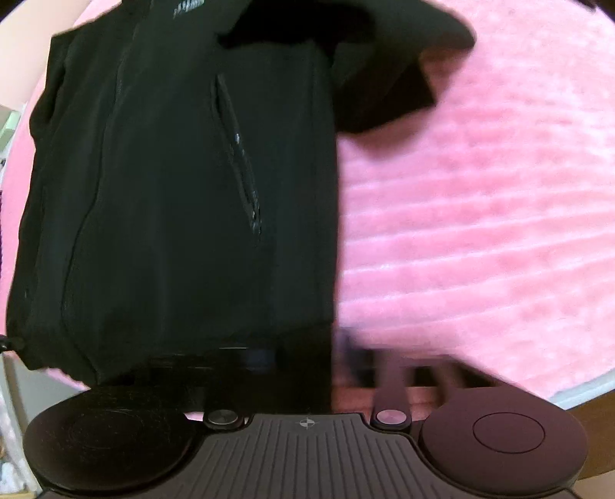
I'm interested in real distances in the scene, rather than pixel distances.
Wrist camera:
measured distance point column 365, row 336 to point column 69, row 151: 33cm
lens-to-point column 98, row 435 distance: 4cm
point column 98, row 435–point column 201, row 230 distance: 15cm
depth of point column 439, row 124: 17cm
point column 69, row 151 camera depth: 21cm
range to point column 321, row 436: 5cm
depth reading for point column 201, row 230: 17cm
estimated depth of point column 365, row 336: 17cm
